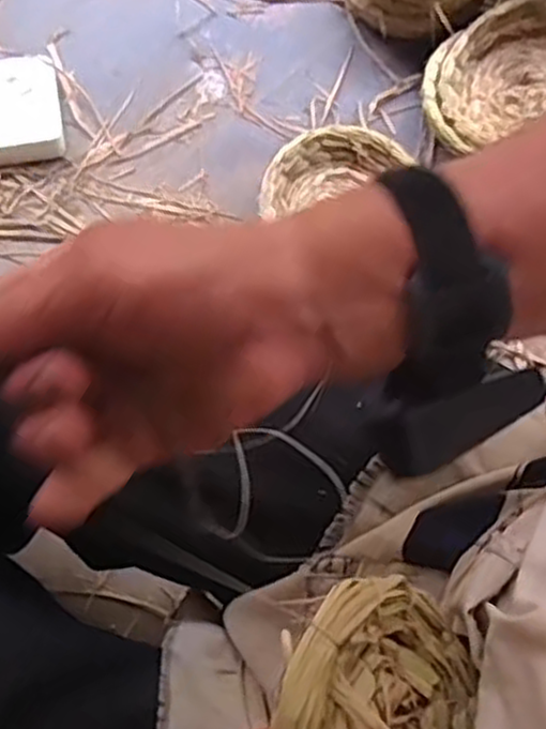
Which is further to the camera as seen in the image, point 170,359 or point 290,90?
point 290,90

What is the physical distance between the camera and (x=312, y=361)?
0.295 metres

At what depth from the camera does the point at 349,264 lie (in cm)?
28.7

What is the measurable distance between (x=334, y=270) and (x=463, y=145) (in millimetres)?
741

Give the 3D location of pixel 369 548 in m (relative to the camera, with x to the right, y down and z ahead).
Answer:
(0.051, 0.098, 0.420)

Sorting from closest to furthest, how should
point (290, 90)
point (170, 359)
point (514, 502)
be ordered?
point (170, 359) < point (514, 502) < point (290, 90)

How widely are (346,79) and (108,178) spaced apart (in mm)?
320

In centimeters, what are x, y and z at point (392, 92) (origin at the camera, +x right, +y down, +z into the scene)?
(14.4, -33.4, 103.0)

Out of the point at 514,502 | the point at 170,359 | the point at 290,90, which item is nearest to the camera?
the point at 170,359

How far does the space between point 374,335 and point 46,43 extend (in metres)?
0.888

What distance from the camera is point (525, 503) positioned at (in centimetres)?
38.2

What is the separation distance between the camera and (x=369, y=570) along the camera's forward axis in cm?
41.7

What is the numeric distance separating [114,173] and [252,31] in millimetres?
264

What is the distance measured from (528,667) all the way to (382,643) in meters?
0.055

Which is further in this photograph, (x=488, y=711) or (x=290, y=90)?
(x=290, y=90)

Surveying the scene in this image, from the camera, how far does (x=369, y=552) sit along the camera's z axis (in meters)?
0.419

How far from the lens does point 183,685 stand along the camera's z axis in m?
0.448

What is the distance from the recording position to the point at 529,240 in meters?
0.294

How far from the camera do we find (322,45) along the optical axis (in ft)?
3.476

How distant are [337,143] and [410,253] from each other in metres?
0.693

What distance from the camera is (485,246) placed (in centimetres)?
29.2

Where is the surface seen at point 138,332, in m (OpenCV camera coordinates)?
(-0.047, -0.011, 0.273)
